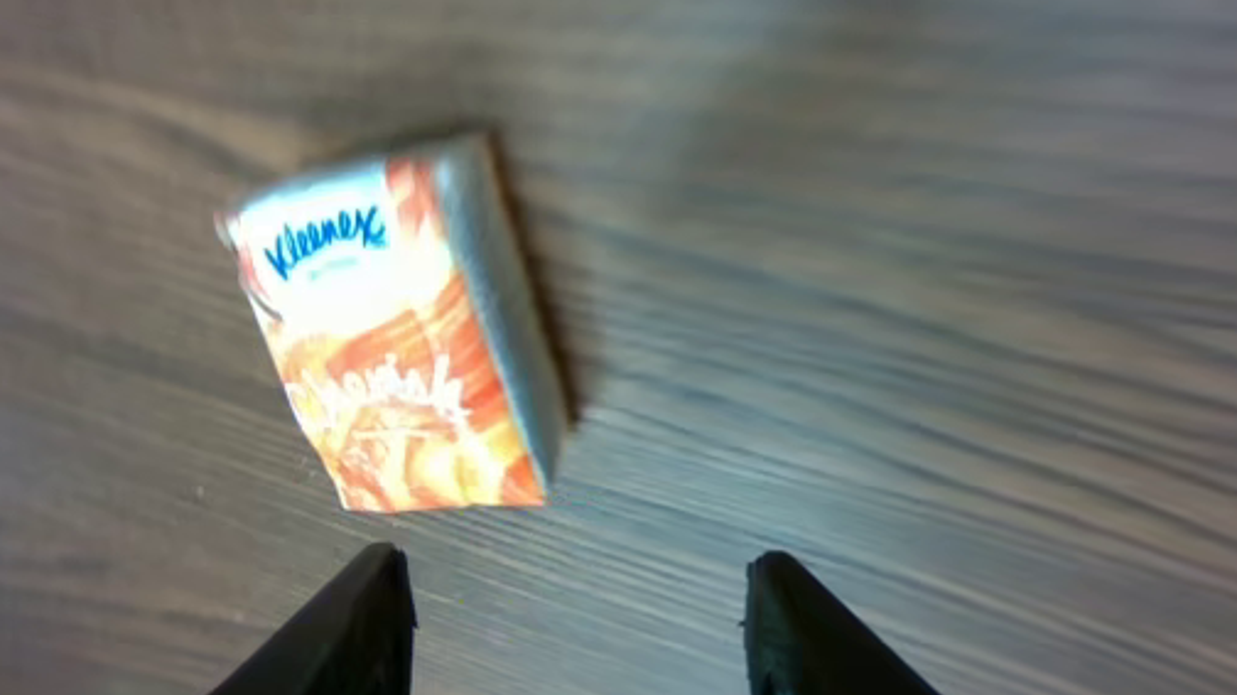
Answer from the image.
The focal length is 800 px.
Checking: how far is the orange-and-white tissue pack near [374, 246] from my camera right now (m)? 0.149 meters from the camera.
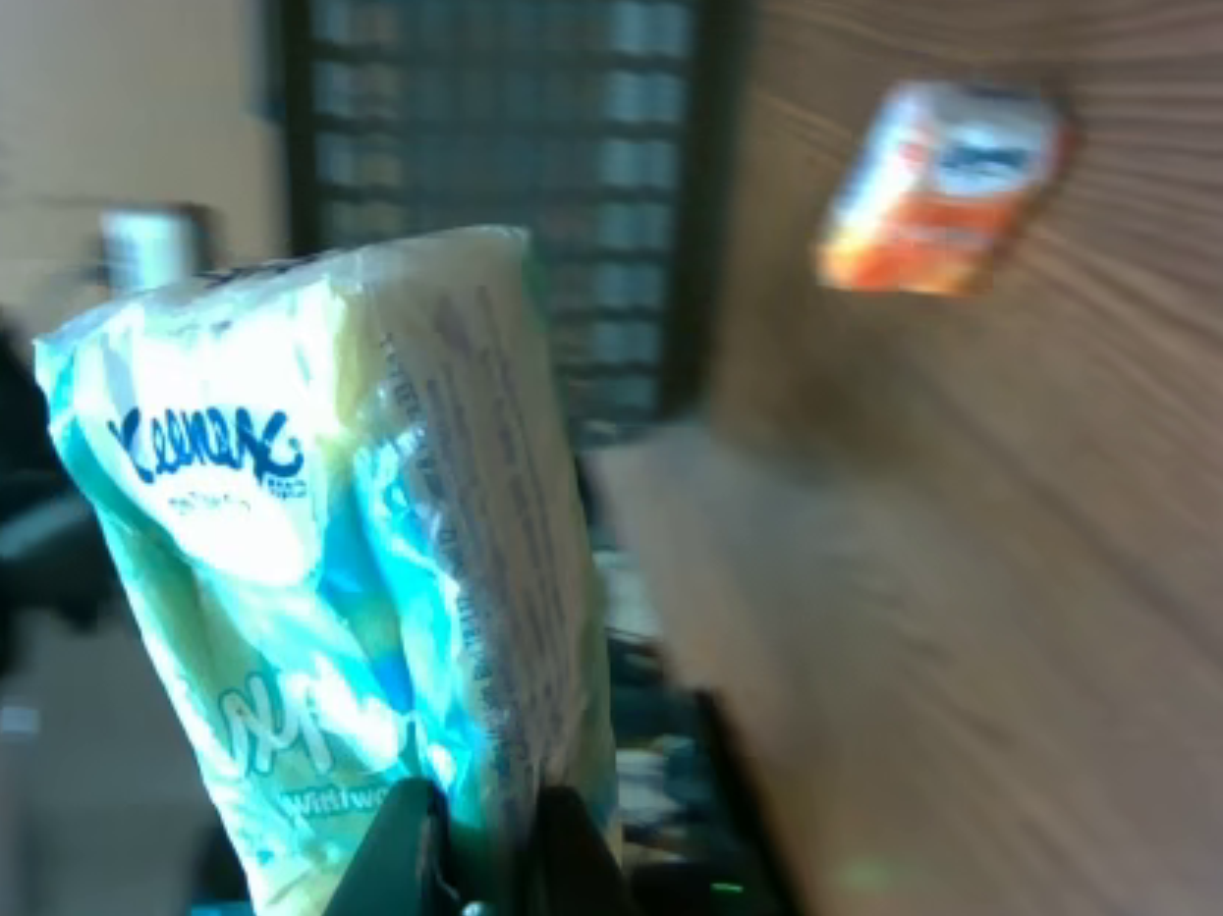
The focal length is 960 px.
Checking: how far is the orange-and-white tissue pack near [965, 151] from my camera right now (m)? 0.295 meters from the camera.
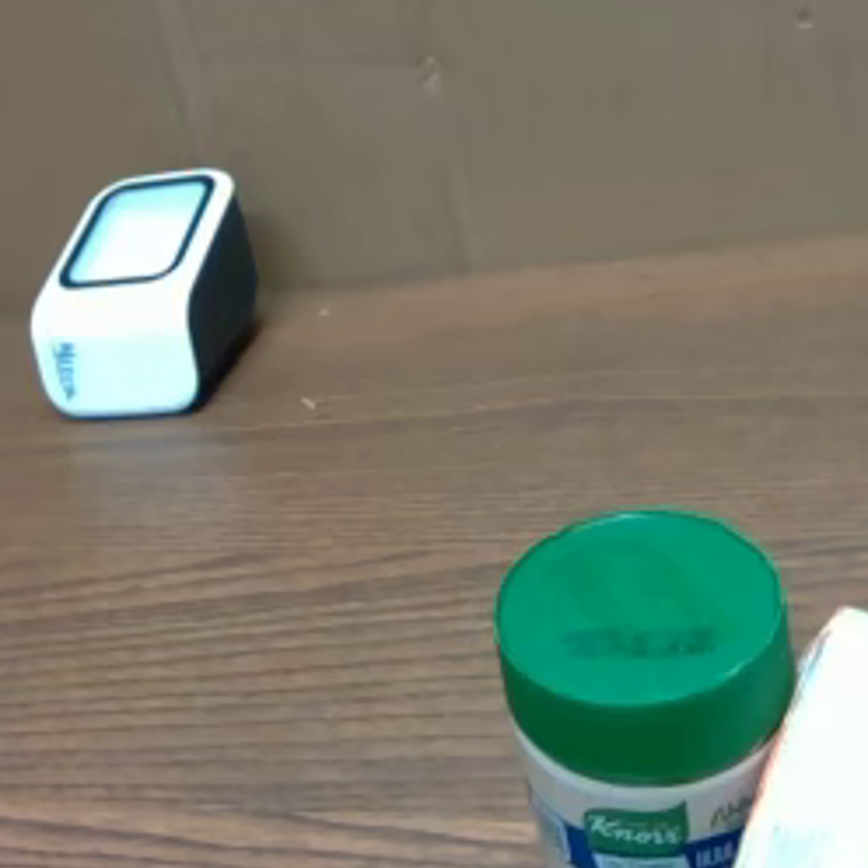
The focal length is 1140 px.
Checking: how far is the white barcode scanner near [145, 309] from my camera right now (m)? 0.554 meters from the camera.
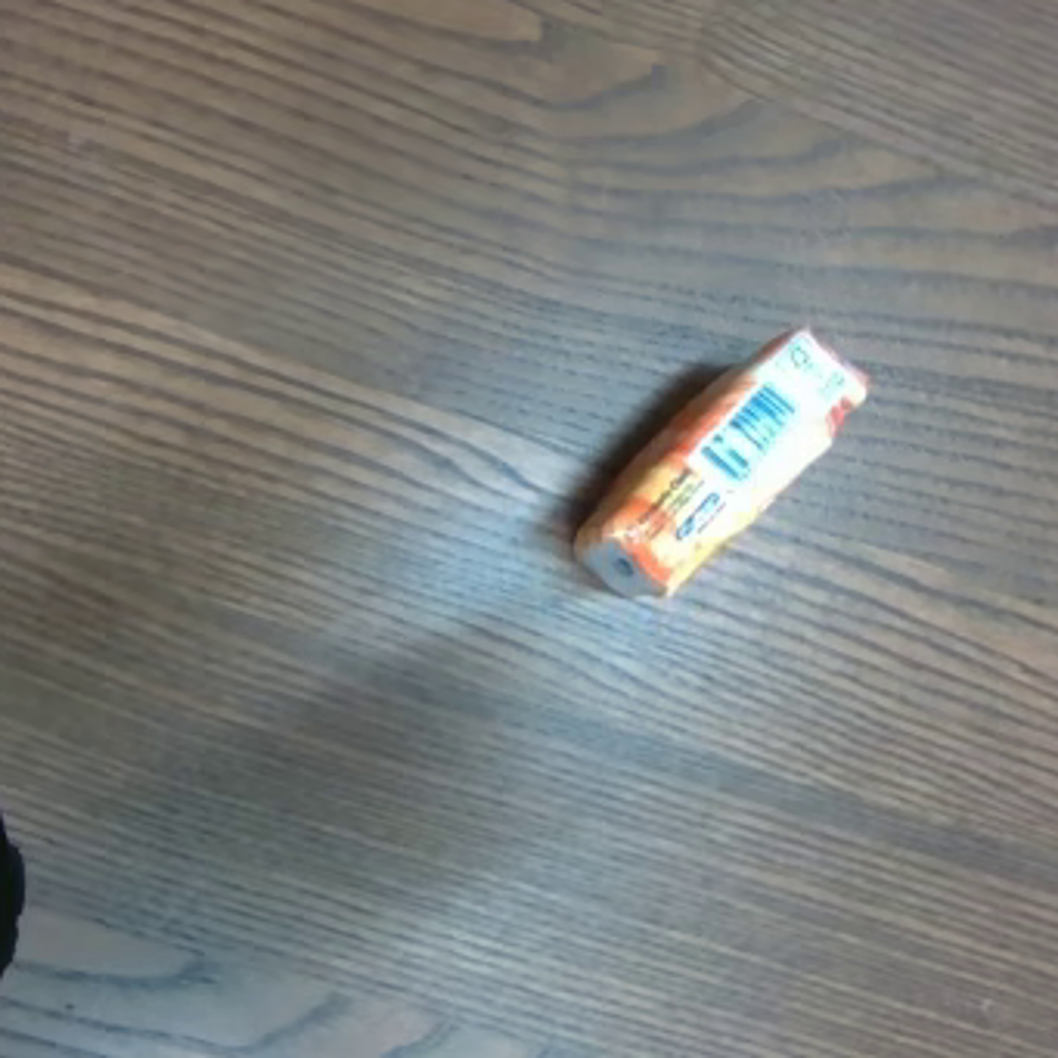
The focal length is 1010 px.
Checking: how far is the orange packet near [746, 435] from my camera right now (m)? 0.247 meters from the camera.
